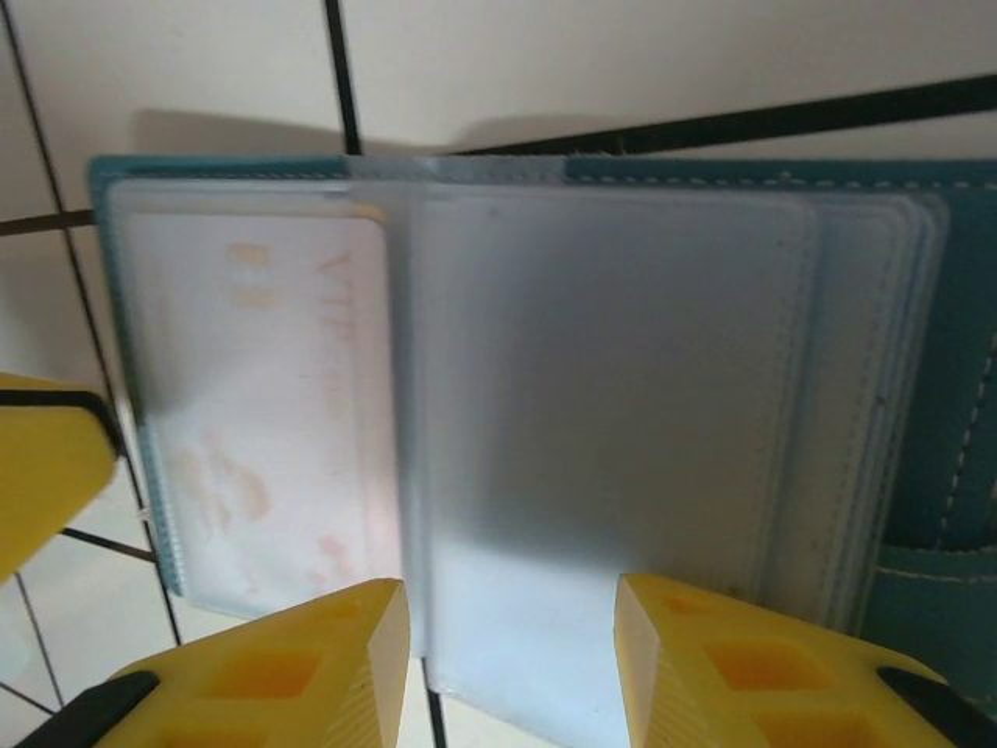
If the arm picks up objects in order from the left of the image to the right, which does it grab first, the sleeves located at 608,421 or the credit cards located at 250,421?
Answer:
The credit cards
To line the sleeves located at 608,421 up horizontally with the credit cards located at 250,421 in the image, which way should it slide, right or left?
Answer:
Left
